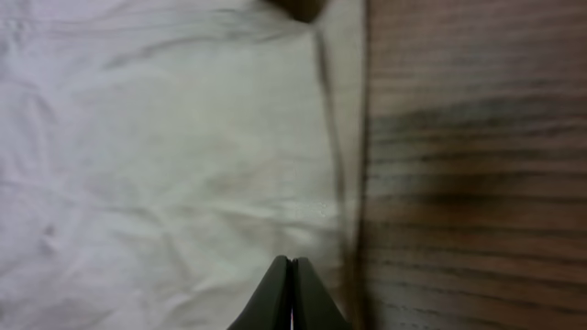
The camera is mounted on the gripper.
<question>Is the spot at column 539, row 214 out past 0.19 meters from the camera? (yes/no)</question>
<answer>no</answer>
<question>Farther one, the spot at column 256, row 271 or the spot at column 579, row 233?</question>
<answer>the spot at column 256, row 271</answer>
<question>Give me the direct distance from the spot at column 108, row 206 to the spot at column 269, row 48.</question>
<answer>0.154 meters</answer>
<question>Distance of the spot at column 269, row 48 from the lens?</question>
<answer>0.146 meters</answer>
<question>Depth estimate for the spot at column 503, row 191, please.</question>
<answer>0.110 meters</answer>
<question>What distance separates the spot at column 361, row 248 from the camera?</question>
<answer>0.134 meters</answer>
<question>depth of the spot at column 108, row 206</question>
<answer>0.203 meters</answer>
<question>Between the spot at column 579, row 233 and the spot at column 361, row 248, what's the distance?</question>
<answer>0.076 meters</answer>
